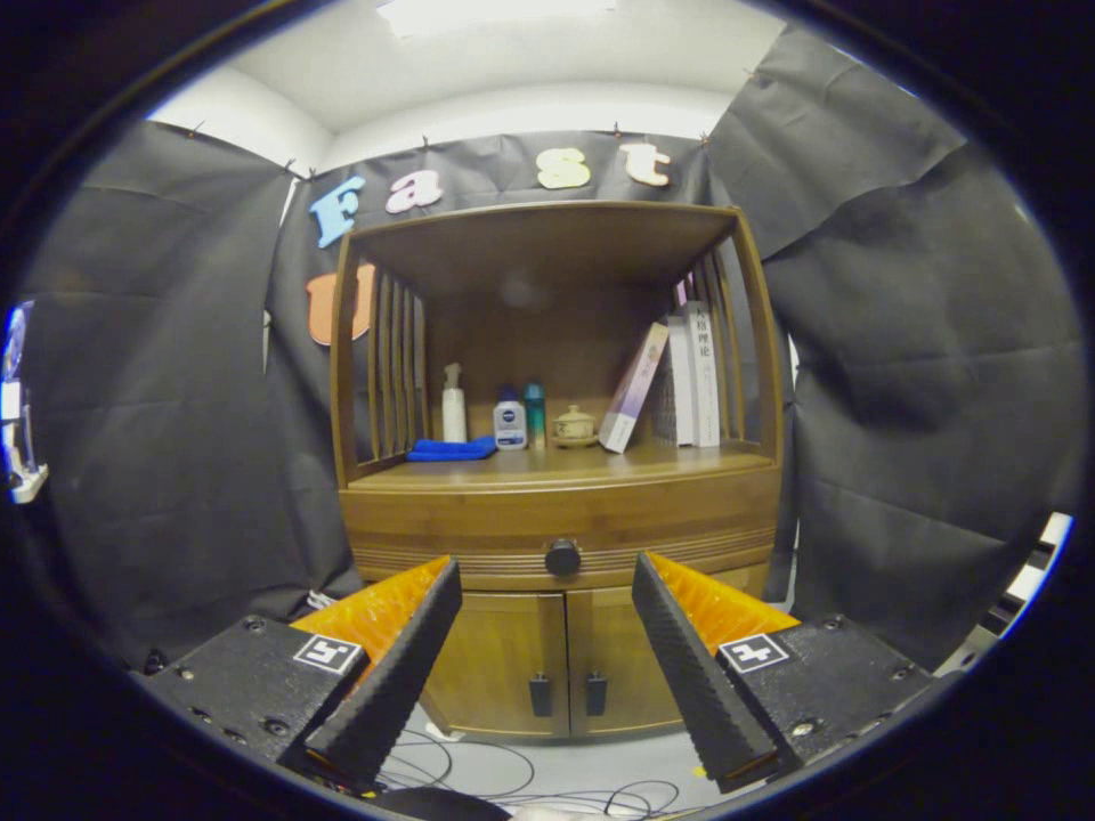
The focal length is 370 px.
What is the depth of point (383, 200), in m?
0.936
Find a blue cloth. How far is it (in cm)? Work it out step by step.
Location: (431, 452)
Edges: (408, 451), (495, 447)
Span in the image = √((495 - 408)² + (451 - 447)²) = 87 px
True span ≈ 15.3 cm
Distance = focal length × true span / span in the image = 370 × 15.3 / 87 = 65.1 cm
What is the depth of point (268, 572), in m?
0.833
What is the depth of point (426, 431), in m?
0.725
